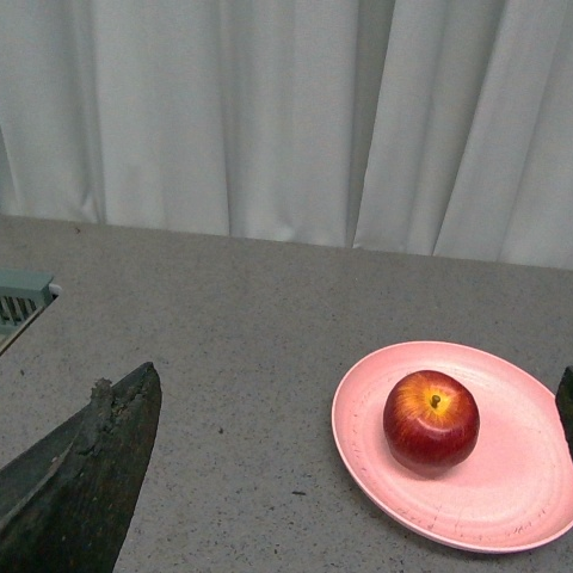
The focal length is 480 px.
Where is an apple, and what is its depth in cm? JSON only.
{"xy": [432, 423], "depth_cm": 37.7}
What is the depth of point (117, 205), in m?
0.769
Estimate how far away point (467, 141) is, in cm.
63.8
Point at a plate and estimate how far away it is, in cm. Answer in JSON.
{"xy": [511, 498], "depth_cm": 39.4}
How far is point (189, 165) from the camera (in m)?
0.716
